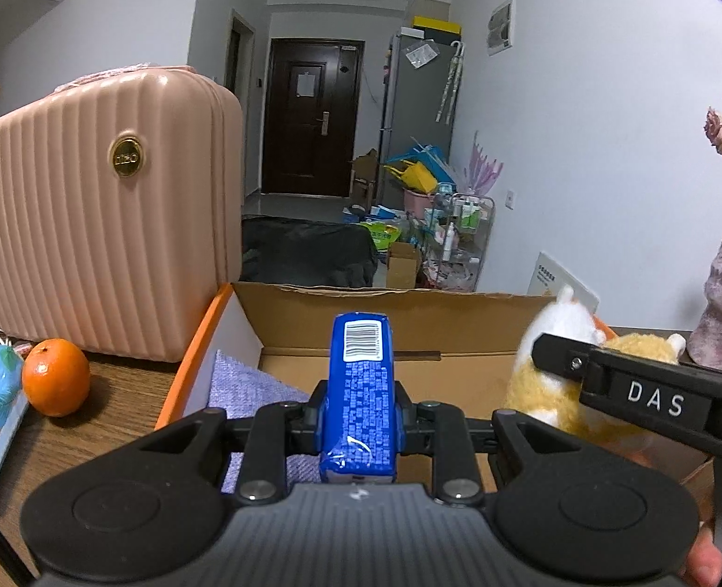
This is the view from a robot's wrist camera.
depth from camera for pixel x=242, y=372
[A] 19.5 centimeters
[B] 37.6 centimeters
A
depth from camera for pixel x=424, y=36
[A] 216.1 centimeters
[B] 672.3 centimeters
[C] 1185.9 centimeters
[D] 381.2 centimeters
A
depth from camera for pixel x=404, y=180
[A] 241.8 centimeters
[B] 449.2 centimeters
A
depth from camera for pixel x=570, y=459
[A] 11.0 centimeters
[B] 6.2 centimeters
B
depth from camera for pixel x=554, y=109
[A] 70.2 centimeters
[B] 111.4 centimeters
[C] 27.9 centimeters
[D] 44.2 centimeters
B
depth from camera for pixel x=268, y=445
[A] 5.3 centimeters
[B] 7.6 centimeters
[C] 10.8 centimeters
B
